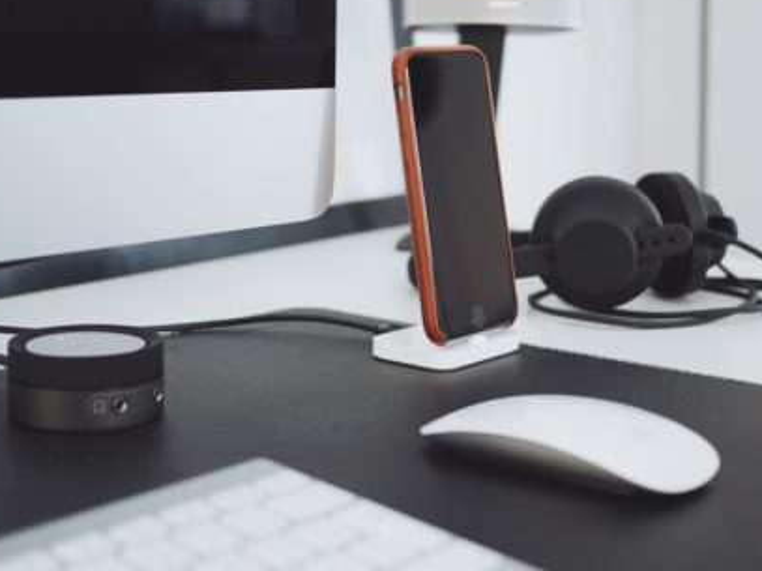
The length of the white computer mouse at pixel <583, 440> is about 11.1 centimetres.
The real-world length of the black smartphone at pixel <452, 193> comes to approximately 13.0 centimetres.
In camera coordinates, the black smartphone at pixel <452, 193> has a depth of 80.2 centimetres.
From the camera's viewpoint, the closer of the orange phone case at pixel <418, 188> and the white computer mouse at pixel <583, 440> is the white computer mouse.
